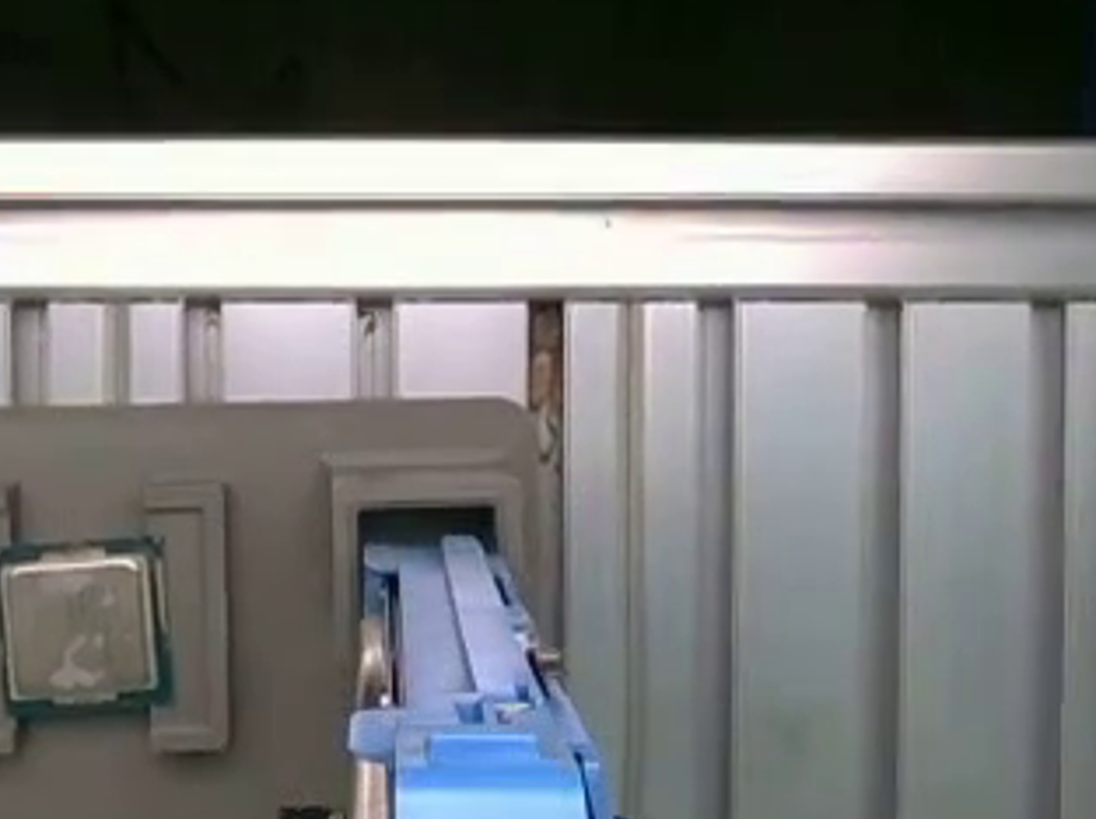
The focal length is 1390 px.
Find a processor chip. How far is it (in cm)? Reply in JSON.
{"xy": [82, 607], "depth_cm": 30.1}
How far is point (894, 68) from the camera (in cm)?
117.0
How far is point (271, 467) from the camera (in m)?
0.314
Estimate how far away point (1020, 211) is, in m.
0.327
